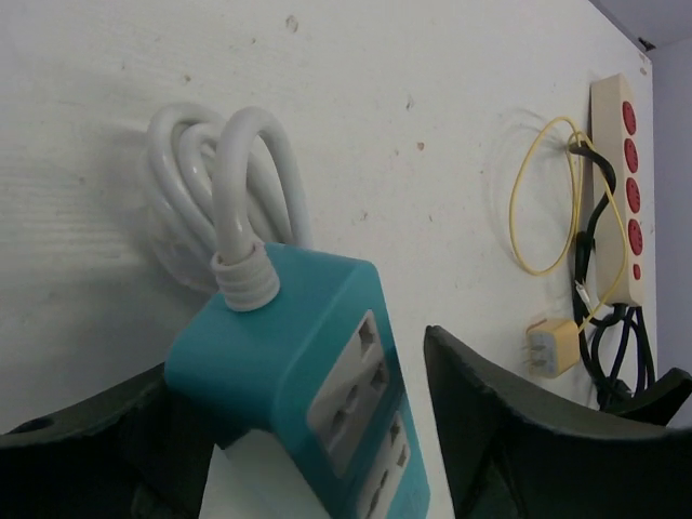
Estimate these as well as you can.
### I want to know how far the point at (x=37, y=23) is from the camera. Report lengths in mm.
146

### Depth to the point at (x=290, y=317), please. Report lengths in mm.
99

### Camera distance of the point at (x=319, y=125)? Report lengths in mm.
223

### For this image, is the camera closer to the point at (x=236, y=156) or not, when compared with the point at (x=505, y=314)? (Y/N)
Y

### Please determine how far apart the point at (x=452, y=374) and the point at (x=505, y=314) are. Report lengths in mm.
246

### Please determine how far apart the point at (x=480, y=138) and the point at (x=37, y=23) are. Report lengths in mm.
272

